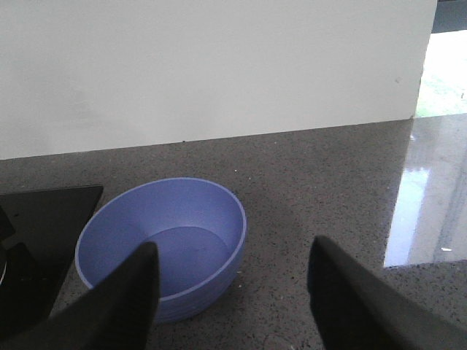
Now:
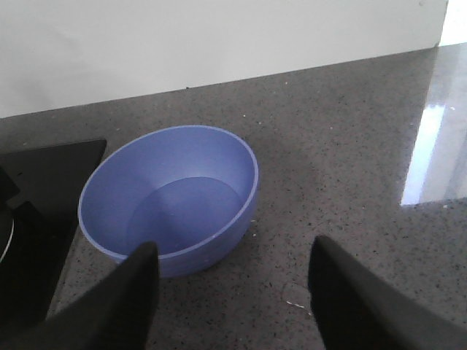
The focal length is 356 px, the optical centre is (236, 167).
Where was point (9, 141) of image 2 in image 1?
[7, 182]
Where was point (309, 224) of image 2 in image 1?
[292, 277]
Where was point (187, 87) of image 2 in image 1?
[183, 141]
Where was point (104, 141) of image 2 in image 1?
[101, 187]
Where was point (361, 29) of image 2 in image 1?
[344, 100]
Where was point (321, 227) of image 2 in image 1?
[303, 281]
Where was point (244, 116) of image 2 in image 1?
[235, 171]
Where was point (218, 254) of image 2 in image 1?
[205, 303]
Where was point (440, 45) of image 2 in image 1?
[415, 117]
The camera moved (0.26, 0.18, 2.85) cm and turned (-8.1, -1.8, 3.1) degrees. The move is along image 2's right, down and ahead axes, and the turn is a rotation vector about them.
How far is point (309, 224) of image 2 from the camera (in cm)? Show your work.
Same point in image 1: (292, 277)
Lens distortion: small
With the camera's turn undone = (292, 277) rotated by (8.1, 1.8, -3.1) degrees = (306, 221)
Parallax in x = 306 - 309 = -3 px, too small to triangulate
Depth: about 32.7 cm
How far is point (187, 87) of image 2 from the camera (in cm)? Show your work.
Same point in image 1: (183, 141)
Lens distortion: small
With the camera's turn undone = (183, 141) rotated by (8.1, 1.8, -3.1) degrees = (191, 92)
Parallax in y = 92 - 87 = 5 px, too small to triangulate
Depth: about 54.5 cm
